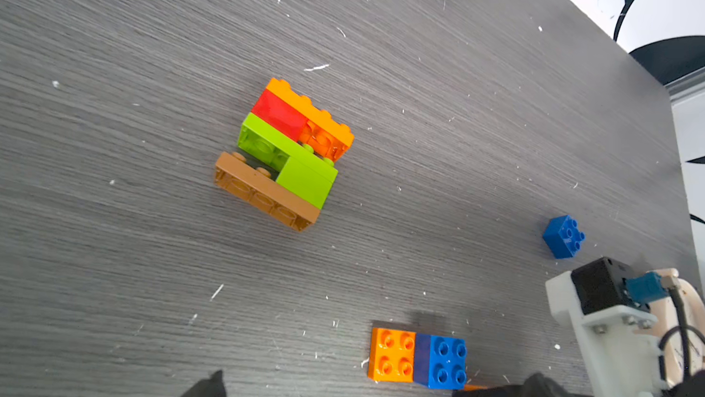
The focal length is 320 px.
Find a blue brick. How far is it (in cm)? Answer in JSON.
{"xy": [438, 351], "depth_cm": 22.0}
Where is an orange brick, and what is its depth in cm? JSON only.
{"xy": [390, 365], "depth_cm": 22.2}
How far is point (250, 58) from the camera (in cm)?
23.6
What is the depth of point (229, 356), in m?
0.19
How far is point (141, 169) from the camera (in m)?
0.19
